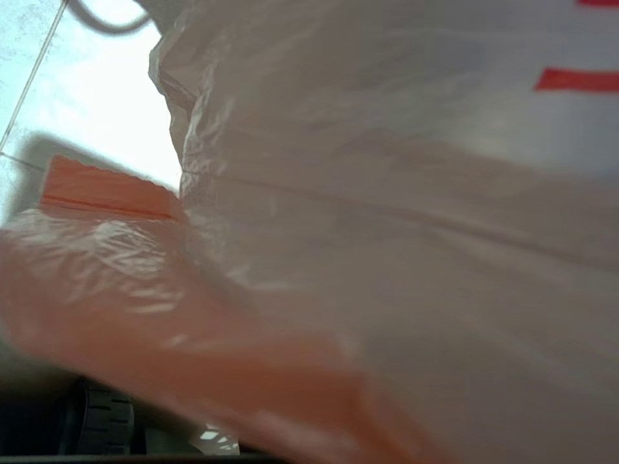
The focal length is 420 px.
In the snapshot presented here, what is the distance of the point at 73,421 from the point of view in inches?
18.32

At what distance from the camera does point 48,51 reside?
28.4 cm

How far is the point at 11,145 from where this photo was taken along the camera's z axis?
32.1 cm

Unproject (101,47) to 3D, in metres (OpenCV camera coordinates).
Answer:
(-0.147, -0.130, 0.292)

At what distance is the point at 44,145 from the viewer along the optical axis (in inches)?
12.89

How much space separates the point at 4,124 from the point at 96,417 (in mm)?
336

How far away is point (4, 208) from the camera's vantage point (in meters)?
0.355

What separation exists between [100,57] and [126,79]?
0.022 metres

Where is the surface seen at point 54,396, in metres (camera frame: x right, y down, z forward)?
(-0.341, 0.221, 0.547)

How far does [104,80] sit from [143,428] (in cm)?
49.2

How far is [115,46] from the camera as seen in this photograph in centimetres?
29.3

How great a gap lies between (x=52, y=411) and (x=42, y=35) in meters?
0.446

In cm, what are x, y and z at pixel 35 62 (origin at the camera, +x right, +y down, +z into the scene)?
(-19.1, -11.8, 28.8)

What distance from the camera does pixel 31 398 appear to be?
1.777ft

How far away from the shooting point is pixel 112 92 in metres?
0.314

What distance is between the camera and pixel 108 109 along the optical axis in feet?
1.055
